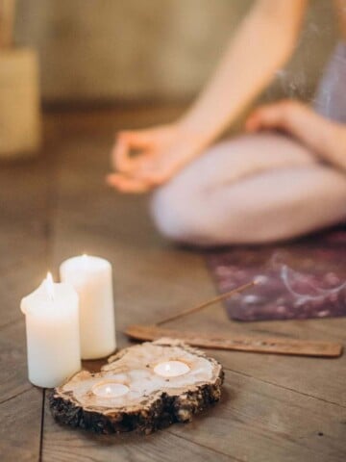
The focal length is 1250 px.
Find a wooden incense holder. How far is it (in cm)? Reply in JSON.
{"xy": [234, 341], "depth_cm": 137.2}
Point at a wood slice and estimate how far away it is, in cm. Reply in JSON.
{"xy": [142, 391], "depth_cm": 120.4}
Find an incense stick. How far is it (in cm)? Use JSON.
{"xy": [207, 303], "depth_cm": 147.8}
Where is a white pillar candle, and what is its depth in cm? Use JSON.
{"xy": [52, 333], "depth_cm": 124.8}
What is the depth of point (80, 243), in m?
1.72
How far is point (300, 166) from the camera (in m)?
1.67
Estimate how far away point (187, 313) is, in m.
1.46
